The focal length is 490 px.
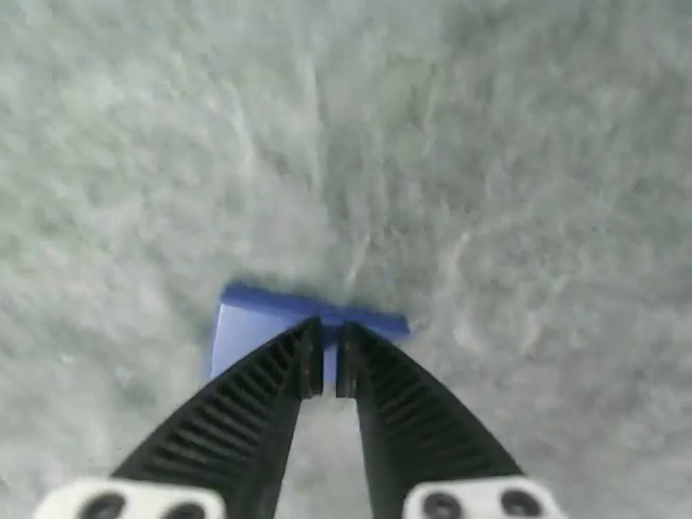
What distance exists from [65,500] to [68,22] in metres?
0.087

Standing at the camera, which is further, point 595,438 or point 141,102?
point 595,438

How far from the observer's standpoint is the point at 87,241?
0.116 metres

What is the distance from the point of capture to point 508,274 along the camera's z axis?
116 mm

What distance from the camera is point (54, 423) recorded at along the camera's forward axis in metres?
0.140

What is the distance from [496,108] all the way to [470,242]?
3.0cm

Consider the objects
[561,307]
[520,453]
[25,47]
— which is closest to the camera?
[25,47]

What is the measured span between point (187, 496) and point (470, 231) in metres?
0.077

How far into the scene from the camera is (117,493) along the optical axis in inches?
2.86

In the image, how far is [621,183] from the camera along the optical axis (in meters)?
0.106

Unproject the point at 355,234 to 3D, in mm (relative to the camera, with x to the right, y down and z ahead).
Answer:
(0, -6, 113)

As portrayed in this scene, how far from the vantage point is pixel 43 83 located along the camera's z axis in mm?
101

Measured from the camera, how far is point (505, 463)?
0.273ft

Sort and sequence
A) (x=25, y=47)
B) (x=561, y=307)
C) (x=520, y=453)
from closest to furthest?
(x=25, y=47) → (x=561, y=307) → (x=520, y=453)

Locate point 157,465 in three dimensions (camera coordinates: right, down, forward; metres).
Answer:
(-0.033, 0.034, 0.081)

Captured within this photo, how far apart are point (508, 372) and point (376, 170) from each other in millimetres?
64

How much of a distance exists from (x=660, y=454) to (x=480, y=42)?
123mm

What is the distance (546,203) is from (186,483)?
9.0 centimetres

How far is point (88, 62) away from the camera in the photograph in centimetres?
9.9

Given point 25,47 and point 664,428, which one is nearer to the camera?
point 25,47

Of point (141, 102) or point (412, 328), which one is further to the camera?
point (412, 328)

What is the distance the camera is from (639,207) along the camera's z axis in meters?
0.108

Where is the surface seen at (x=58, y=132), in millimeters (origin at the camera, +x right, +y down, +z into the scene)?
(-64, -27, 105)
